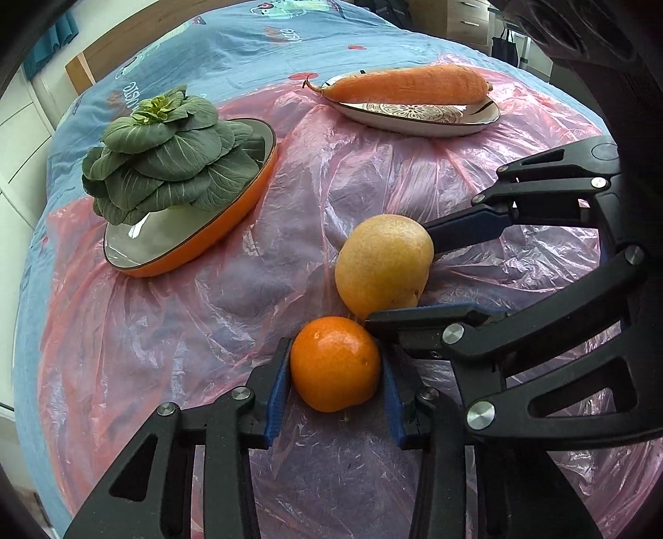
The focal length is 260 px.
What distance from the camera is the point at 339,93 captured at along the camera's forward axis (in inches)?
6.78

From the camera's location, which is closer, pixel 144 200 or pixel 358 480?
pixel 358 480

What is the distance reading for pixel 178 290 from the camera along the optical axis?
12.7 cm

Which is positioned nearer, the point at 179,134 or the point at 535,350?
the point at 535,350

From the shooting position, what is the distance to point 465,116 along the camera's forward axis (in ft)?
0.67

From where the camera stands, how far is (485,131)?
17.2 centimetres

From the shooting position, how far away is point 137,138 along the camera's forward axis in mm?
97

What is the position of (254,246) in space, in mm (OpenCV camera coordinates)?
(-41, -17, 129)

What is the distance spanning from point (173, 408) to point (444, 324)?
93mm

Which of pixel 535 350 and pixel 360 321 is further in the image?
pixel 360 321

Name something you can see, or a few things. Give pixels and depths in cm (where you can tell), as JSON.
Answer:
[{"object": "small orange", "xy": [335, 364], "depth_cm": 8.7}, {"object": "yellow fruit", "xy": [383, 263], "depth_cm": 9.9}, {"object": "patterned plate", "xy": [414, 118]}, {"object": "carrot", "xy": [406, 85], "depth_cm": 17.1}, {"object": "green leafy vegetable", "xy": [166, 154], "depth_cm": 11.8}, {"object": "orange-rimmed dish", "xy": [232, 216], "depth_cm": 13.3}]

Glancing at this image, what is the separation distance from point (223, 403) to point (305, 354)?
3.6cm

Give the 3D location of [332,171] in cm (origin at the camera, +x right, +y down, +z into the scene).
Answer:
(0.0, -6.8, 15.0)

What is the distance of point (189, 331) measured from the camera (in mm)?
113

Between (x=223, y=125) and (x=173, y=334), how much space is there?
0.15 metres

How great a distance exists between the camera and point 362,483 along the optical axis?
0.08 metres

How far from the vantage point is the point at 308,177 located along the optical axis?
14.5 cm

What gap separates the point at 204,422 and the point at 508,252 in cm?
16.0
